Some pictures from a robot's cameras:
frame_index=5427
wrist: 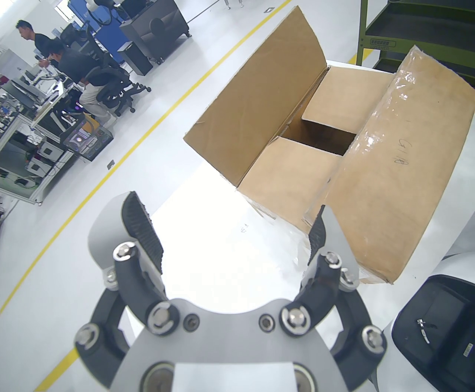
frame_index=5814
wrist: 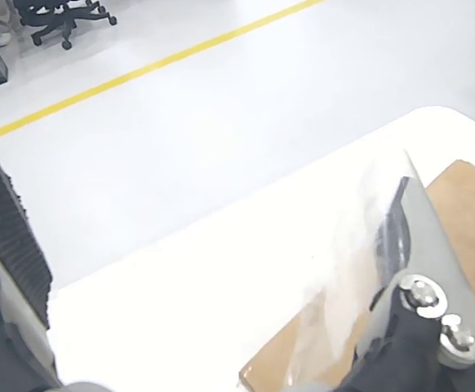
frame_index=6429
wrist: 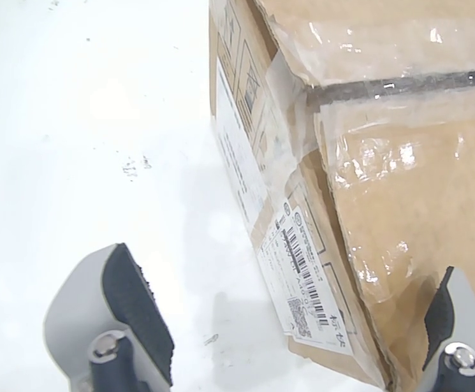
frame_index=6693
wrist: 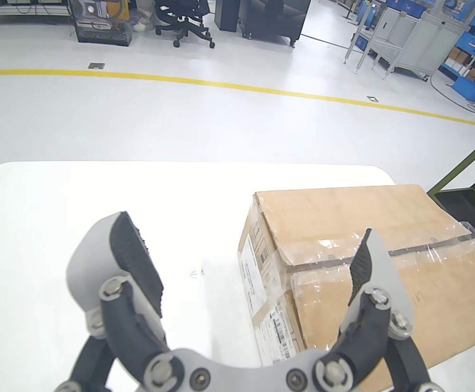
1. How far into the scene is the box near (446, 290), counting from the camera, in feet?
0.8 ft
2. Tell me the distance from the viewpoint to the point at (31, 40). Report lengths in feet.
7.2 ft
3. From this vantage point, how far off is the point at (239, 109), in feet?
6.6 ft
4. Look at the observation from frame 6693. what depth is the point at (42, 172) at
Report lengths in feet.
1.5 ft
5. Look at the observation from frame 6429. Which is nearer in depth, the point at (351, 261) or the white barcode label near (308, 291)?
the point at (351, 261)
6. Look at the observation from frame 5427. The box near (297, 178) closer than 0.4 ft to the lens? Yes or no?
no
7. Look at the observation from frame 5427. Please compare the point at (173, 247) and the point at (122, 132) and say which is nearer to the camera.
the point at (173, 247)
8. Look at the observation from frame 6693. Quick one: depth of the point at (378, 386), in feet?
0.6 ft
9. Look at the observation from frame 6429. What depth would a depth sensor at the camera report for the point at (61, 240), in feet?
0.9 ft
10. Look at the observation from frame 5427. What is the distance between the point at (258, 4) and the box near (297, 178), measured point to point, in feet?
11.6 ft
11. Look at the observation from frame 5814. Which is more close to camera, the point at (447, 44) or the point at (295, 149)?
the point at (295, 149)
